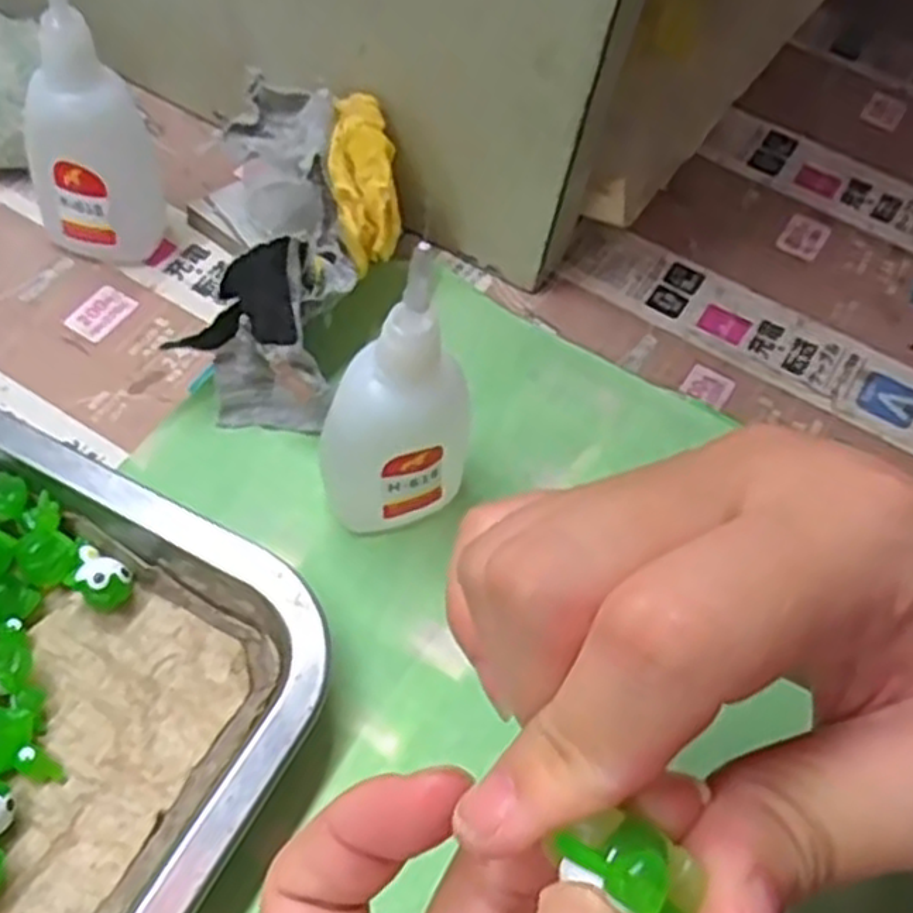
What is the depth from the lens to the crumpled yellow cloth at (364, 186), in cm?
30.2
